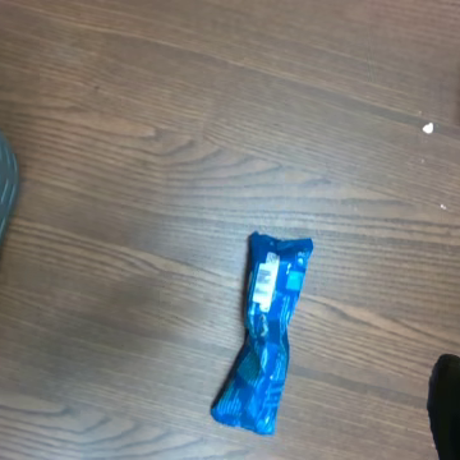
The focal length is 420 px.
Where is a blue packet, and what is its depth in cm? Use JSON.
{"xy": [247, 403], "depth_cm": 38.2}
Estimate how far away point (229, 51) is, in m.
0.427
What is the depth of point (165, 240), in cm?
41.2
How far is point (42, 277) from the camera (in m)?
0.401
